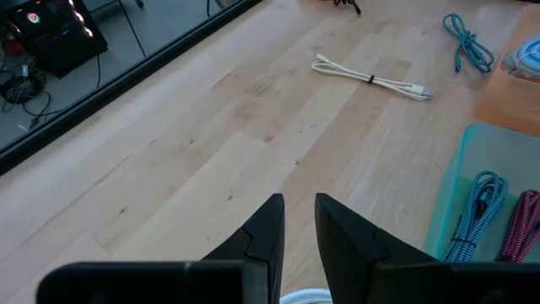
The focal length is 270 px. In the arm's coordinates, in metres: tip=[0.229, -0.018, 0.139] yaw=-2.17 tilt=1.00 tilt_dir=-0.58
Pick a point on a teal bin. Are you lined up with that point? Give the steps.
Teal bin: at (499, 150)
Going straight down, the gripper lands at: (290, 289)
Error right in the picture ≈ 0.242 m
Error up in the picture ≈ 0.140 m
Picture right, in the arm's axes = (cos(yaw), sin(yaw)) = (cos(-2.17), sin(-2.17)) = (-0.564, -0.826)
Picture up, in the arm's axes = (-sin(yaw), cos(yaw)) = (0.826, -0.564)
Move = error right × picture right + error up × picture up = 0.242 × (-0.564, -0.826) + 0.140 × (0.826, -0.564) = (-0.021, -0.279) m
Goal = tip + move = (0.229, -0.018) + (-0.021, -0.279) = (0.208, -0.297) m
Distance to move = √((-0.021)² + (-0.279)²) = 0.280 m
Lined up (within 0.02 m)? 0.280 ≥ 0.02, so no
